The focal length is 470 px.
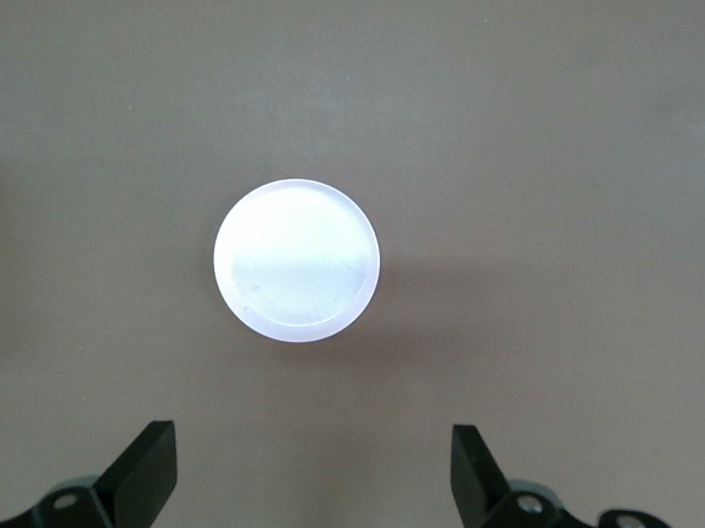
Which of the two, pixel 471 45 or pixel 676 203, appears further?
pixel 676 203

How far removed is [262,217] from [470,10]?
1.034 feet

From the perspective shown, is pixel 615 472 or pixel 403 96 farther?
pixel 615 472

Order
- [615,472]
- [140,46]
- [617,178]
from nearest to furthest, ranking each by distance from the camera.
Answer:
[140,46], [617,178], [615,472]

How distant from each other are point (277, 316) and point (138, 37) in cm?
33.8

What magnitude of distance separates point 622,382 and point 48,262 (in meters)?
0.695

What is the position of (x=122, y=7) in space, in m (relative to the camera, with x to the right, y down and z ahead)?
(-0.243, -0.271, 0.492)

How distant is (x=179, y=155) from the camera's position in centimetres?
51.8

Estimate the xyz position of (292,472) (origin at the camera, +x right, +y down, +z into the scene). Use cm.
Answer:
(-7.4, 26.0, 58.2)

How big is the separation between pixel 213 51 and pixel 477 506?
20.15 inches

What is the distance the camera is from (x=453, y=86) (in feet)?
1.682

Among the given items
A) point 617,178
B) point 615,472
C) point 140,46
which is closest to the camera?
point 140,46

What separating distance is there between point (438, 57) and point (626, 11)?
0.207 meters

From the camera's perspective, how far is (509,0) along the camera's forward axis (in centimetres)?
50.0

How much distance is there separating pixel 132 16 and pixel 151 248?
24.9 cm

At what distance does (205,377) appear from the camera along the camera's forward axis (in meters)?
0.561

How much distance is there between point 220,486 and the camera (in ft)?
1.916

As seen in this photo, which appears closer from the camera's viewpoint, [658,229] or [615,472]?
[658,229]

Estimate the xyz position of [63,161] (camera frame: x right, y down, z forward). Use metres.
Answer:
(-0.320, -0.114, 0.516)

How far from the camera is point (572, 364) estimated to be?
1.860 ft

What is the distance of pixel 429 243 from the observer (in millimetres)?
540

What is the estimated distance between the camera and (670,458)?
0.588 m

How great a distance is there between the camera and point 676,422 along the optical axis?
22.89 inches
